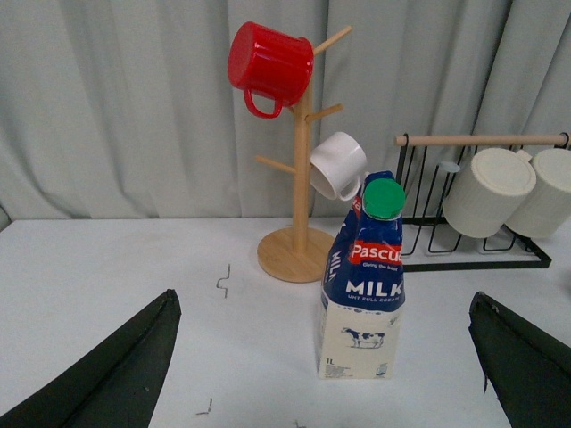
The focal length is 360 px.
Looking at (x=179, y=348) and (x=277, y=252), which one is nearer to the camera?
(x=179, y=348)

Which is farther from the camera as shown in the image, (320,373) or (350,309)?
(320,373)

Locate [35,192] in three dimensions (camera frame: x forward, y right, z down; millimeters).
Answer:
(589, -418, -45)

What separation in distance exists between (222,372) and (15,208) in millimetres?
507

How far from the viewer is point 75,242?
0.57 m

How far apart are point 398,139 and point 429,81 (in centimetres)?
10.9

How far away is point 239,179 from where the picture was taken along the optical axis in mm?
571

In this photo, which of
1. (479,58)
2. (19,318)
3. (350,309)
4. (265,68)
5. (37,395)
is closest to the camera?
(37,395)

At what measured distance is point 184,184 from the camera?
0.58 m

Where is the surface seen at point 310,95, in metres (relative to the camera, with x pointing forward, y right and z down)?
(0.413, 0.029, -0.144)

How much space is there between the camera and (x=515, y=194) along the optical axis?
405mm

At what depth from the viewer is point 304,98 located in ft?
1.34

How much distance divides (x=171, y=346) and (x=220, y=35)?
45.6cm

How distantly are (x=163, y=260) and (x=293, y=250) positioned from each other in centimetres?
19.6

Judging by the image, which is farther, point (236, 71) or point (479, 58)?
point (479, 58)

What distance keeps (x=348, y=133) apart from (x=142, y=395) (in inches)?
19.47

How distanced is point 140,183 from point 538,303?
604mm

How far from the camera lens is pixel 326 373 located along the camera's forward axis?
35.9 cm

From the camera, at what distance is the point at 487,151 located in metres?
0.44

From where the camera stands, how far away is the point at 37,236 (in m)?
0.59

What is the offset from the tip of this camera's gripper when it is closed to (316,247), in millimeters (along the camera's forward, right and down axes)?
(436, 38, 21)

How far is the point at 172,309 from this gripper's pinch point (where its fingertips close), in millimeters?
40

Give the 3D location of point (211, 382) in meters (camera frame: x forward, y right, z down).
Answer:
(0.363, -0.075, 0.167)

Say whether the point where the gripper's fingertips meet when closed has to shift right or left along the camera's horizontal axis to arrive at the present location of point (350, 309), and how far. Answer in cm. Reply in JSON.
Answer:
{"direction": "right", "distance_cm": 4.6}

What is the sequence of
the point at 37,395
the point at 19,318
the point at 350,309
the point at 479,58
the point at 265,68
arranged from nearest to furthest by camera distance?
the point at 37,395 < the point at 350,309 < the point at 265,68 < the point at 19,318 < the point at 479,58

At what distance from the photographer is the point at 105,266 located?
52.4 cm

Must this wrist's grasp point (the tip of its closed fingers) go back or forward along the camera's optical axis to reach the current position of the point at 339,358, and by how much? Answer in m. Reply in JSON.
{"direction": "forward", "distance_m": 0.242}
